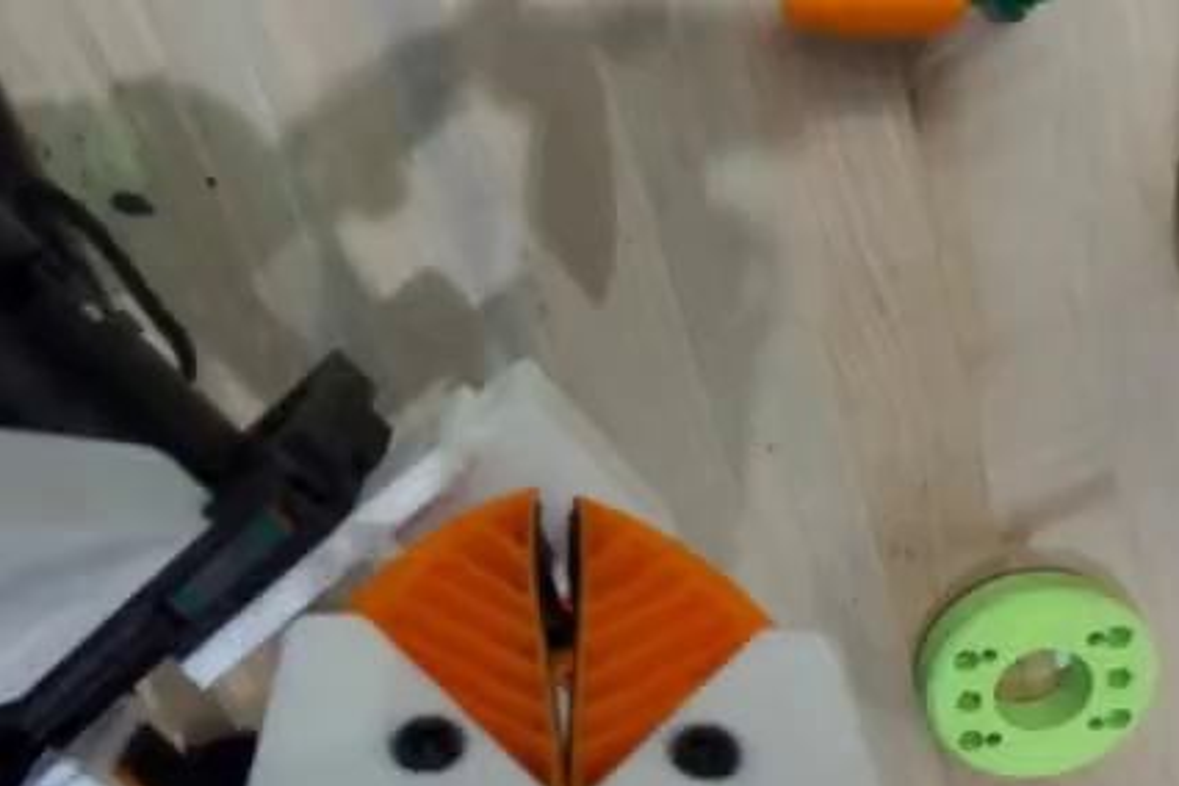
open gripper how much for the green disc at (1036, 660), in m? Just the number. 0.088
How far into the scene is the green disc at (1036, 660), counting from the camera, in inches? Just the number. 16.3
